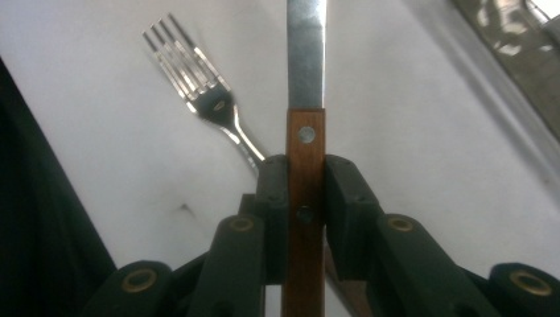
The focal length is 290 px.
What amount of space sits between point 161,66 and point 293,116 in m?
0.117

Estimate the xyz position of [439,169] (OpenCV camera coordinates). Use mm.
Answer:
(89, 6, 160)

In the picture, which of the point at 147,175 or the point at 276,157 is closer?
the point at 276,157

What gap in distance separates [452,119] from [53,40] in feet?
0.780

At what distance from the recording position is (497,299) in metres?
0.054

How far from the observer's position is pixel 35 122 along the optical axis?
160mm

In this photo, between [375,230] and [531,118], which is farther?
[531,118]

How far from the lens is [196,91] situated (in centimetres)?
16.3

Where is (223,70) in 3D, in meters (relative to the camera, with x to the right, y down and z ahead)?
(-0.032, -0.051, 0.166)

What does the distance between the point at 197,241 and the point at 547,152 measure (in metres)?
0.202

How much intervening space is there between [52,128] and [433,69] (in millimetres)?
222

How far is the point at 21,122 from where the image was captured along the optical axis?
15.9 centimetres

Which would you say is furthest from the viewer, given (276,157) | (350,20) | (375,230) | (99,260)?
(350,20)

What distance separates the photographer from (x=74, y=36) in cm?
16.9

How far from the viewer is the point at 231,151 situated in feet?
0.522

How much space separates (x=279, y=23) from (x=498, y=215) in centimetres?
16.6

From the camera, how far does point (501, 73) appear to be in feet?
0.554

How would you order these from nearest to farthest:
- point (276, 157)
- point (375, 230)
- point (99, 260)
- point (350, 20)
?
1. point (375, 230)
2. point (276, 157)
3. point (99, 260)
4. point (350, 20)

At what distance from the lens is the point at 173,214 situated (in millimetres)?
153

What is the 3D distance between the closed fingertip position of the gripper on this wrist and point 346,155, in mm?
56

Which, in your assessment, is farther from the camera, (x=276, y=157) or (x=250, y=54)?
(x=250, y=54)

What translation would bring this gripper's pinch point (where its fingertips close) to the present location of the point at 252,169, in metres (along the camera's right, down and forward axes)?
(-0.023, -0.001, 0.045)

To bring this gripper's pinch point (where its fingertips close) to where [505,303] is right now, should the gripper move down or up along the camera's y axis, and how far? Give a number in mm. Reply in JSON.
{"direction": "down", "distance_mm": 20}

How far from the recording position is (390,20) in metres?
0.174

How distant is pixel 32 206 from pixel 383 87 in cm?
20.5

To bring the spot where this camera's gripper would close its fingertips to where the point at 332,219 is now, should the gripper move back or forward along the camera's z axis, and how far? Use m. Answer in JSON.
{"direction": "back", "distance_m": 0.033}

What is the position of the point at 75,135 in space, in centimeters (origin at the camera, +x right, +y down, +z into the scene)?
(-11.4, -1.3, 15.9)
